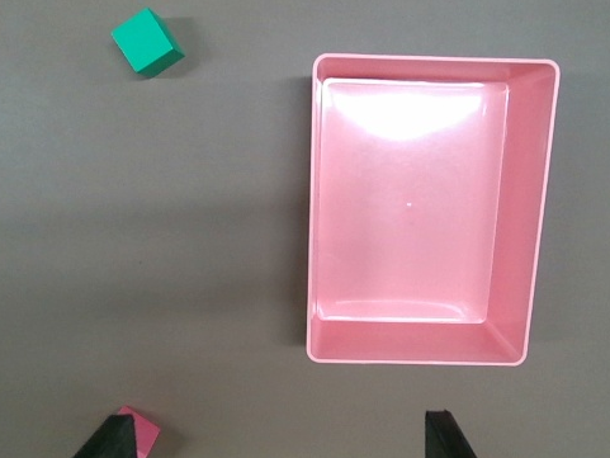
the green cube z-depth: 0.512 meters
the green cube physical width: 0.054 meters
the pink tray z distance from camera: 0.587 meters
